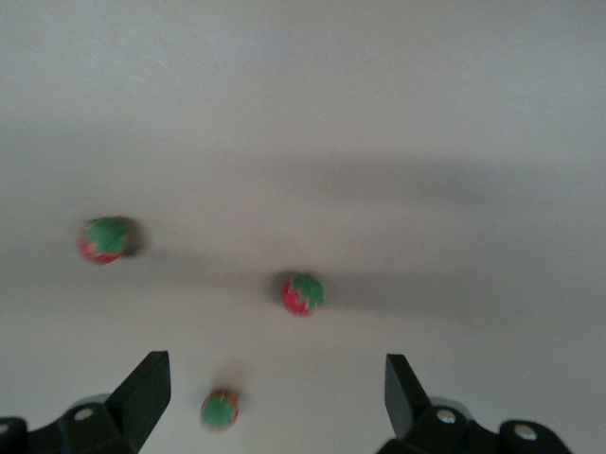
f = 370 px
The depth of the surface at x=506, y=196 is 270 millimetres.
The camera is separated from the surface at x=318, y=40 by 234 millimetres.
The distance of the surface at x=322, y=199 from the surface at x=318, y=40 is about 105 millimetres.
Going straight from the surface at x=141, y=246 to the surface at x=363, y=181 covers 173 millimetres.
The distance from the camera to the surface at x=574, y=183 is 268 millimetres.
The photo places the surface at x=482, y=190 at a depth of 268 millimetres.
